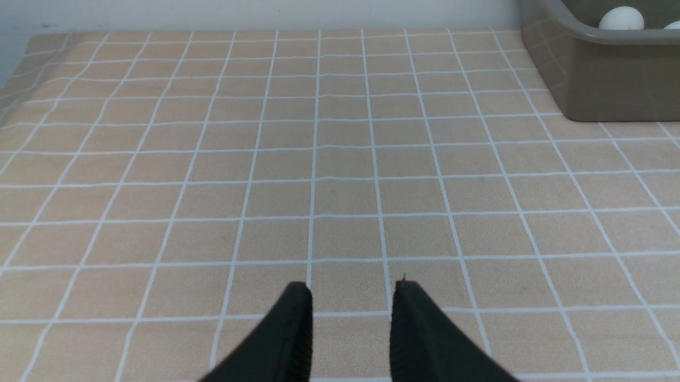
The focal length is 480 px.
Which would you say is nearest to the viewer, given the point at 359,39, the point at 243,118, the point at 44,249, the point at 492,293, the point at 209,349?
the point at 209,349

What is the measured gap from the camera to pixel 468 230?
31.7 centimetres

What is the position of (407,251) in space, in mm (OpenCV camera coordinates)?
(42, 34, 305)

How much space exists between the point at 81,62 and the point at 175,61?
95 mm

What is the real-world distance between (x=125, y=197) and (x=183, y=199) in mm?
41

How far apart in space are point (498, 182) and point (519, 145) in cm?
5.1

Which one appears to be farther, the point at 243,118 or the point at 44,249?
the point at 243,118

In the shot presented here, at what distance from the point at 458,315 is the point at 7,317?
25.5cm

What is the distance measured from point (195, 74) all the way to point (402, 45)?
0.708ft

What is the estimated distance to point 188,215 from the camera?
1.082 feet

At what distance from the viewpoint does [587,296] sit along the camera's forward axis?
280 mm

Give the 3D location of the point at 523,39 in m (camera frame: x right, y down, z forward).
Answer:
(0.192, -0.168, 0.513)

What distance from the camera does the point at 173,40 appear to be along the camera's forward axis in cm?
52.3

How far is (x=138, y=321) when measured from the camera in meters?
0.269

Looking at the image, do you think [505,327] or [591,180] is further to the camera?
[591,180]

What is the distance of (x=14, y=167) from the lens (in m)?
0.368

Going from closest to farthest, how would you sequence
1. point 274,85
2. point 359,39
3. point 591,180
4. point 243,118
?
point 591,180 < point 243,118 < point 274,85 < point 359,39

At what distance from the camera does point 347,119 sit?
0.412 meters

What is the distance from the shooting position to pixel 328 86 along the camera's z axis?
17.78 inches

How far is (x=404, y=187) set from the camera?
0.349m

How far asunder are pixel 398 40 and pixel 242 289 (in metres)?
0.346

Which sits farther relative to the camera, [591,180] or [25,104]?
[25,104]

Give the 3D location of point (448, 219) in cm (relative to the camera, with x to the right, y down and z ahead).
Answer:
(7.2, 1.5, 32.5)
